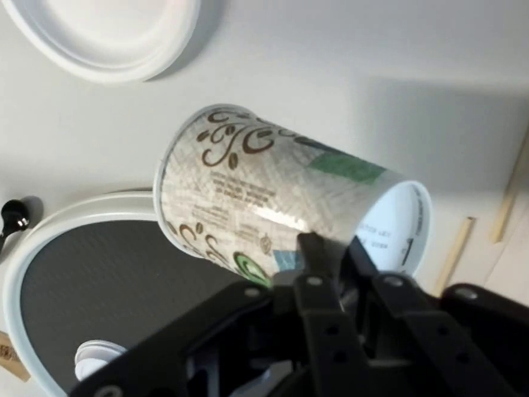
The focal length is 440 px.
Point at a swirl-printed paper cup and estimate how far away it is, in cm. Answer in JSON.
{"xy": [271, 182], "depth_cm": 17.6}
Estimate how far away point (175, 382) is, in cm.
8.9
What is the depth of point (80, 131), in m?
0.370
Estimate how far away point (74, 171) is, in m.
0.396
